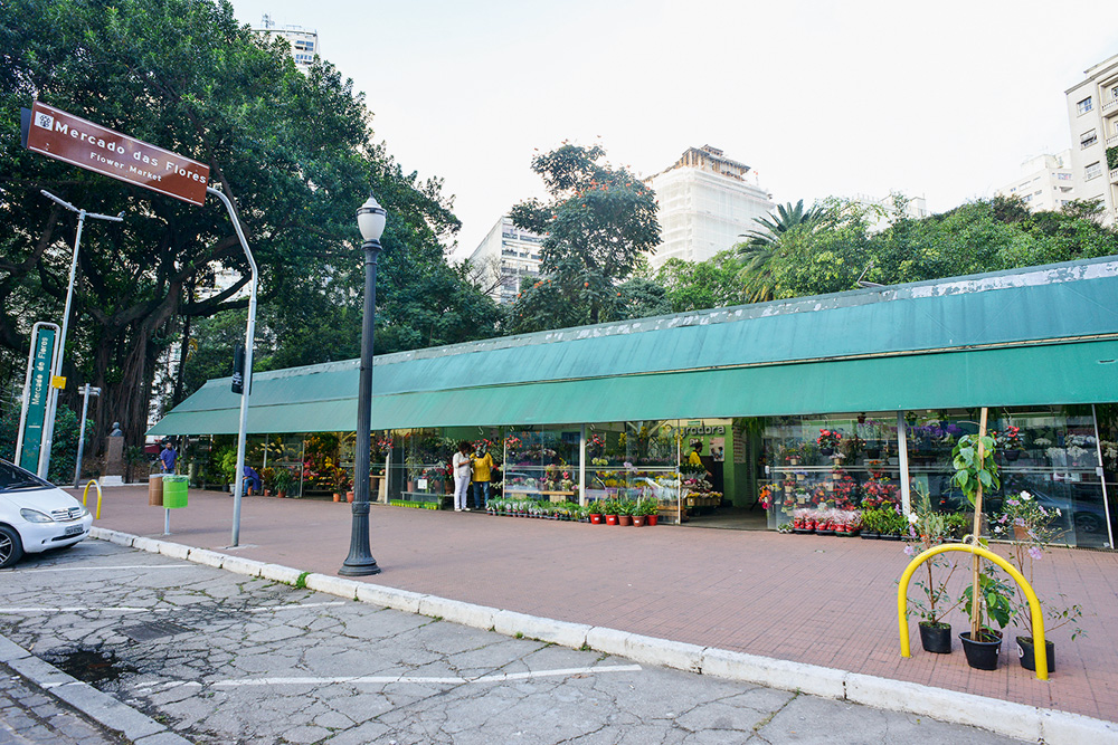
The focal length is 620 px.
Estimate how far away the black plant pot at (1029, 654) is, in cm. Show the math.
Opposite edges: (1018, 653), (1054, 653)
Physical size ≈ 26.4 cm
Apparent size = 1054 - 1018 = 36 px
Distance = focal length * physical size / apparent size = 620 * 26.4 / 36 = 454.7 cm
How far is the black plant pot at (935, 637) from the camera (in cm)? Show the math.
Opposite edges: (920, 637), (951, 637)
Physical size ≈ 24.4 cm
Apparent size = 951 - 920 = 31 px
Distance = focal length * physical size / apparent size = 620 * 24.4 / 31 = 488.0 cm
